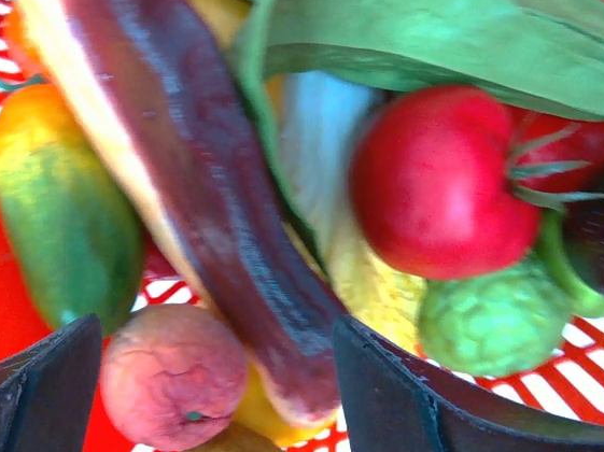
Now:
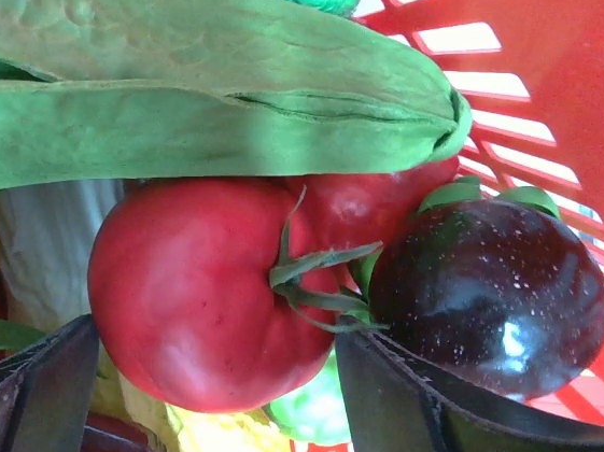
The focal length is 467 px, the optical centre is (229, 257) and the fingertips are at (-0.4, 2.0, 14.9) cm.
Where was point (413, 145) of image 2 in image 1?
out of view
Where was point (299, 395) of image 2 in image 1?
[473, 306]
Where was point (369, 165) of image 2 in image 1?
[590, 104]
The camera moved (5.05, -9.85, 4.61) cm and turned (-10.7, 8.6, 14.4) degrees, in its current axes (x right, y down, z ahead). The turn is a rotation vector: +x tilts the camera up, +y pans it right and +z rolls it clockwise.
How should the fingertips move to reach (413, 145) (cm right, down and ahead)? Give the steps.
Match in image 1: out of view, so can't triangulate
Depth ≈ 13.8 cm
Right of the camera = (x - centre x) * depth / focal length = (413 - 229) * 13.8 / 467 = 5.4 cm
Down from the camera = (y - centre y) * depth / focal length = (145 - 257) * 13.8 / 467 = -3.3 cm
From the fingertips = (right, down, depth) - fingertips = (5.4, -3.3, 13.8) - (-0.4, 2.0, 14.9) = (5.8, -5.3, -1.1) cm
Would closing now pinch that exact spot? no
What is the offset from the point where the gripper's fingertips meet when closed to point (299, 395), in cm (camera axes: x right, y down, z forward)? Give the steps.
Match in image 1: (473, 306)
Lens distortion: small
Without the rotation = (473, 306) rotated by (10.7, -8.6, -14.4) degrees = (386, 168)
Shift in y = 168 - 395 = -227 px
Pixels from centre = 168 - 257 = -89 px
Depth = (focal length * move down - pixels from centre * move ahead) / shift = (467 * (-9.85) - (-89) * 4.61) / (-227) = (-4599.95 - (-410.29)) / (-227) = -4189.66 / (-227) = 18.5 cm
Right of the camera = (x - centre x) * depth / focal length = (299 - 229) * 18.5 / 467 = 2.8 cm
Down from the camera = (y - centre y) * depth / focal length = (395 - 257) * 18.5 / 467 = 5.5 cm
From the fingertips = (right, down, depth) - fingertips = (2.8, 5.5, 18.5) - (-0.4, 2.0, 14.9) = (3.2, 3.5, 3.6) cm
Would closing now pinch that exact spot? no
